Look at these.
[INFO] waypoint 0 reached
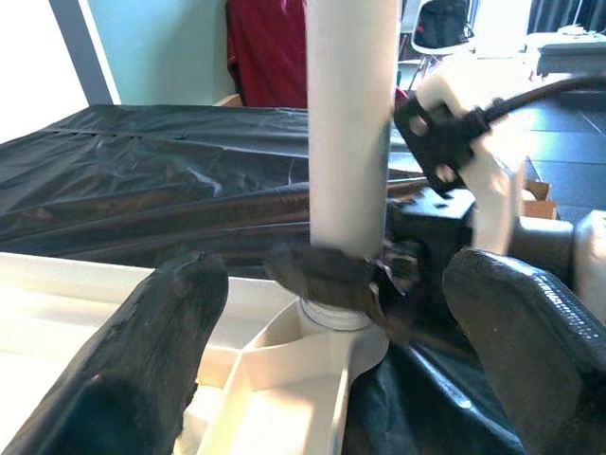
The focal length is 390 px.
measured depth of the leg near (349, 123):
139 mm.
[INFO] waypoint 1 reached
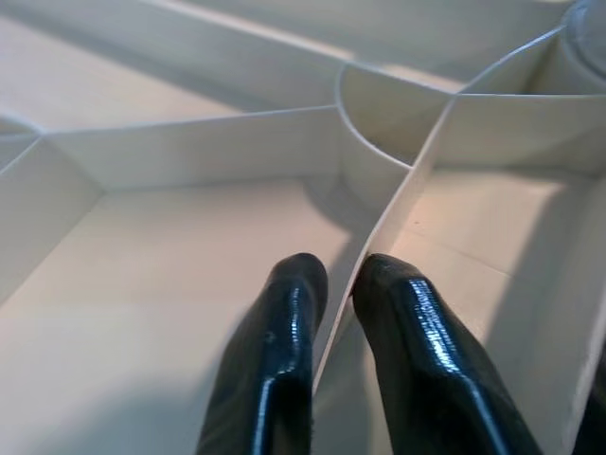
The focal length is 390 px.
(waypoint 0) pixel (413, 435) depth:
173 mm.
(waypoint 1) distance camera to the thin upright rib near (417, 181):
124 mm.
